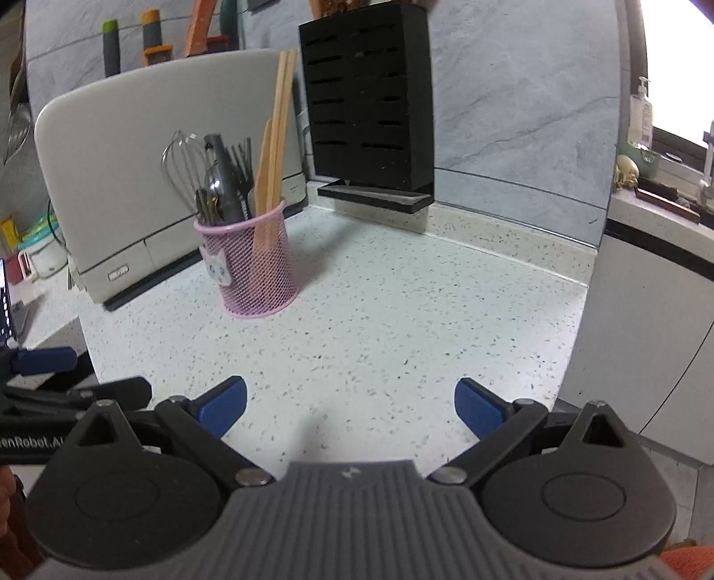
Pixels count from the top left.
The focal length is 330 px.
| estimated depth of pixel 625,432 | 2.4 inches |
| Euclidean pixel 487,113–pixel 625,432 | 13.9 inches |
| pixel 234,142 depth estimate | 16.1 inches |
| pixel 487,113 depth | 12.1 inches |
| pixel 271,67 camera distance | 15.6 inches |
| point-to-point distance pixel 192,215–pixel 200,449 | 16.4 inches |
| depth to pixel 180,409 | 3.2 inches |
